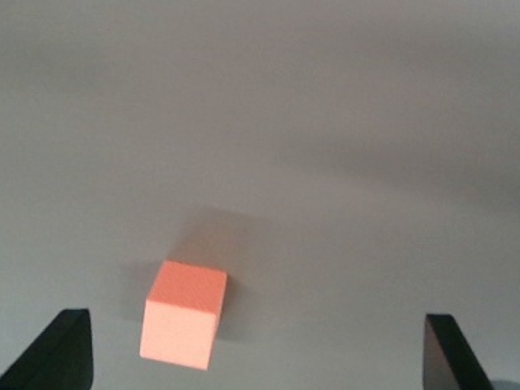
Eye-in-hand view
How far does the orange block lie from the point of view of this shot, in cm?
47.5 cm
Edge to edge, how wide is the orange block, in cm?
6.3 cm
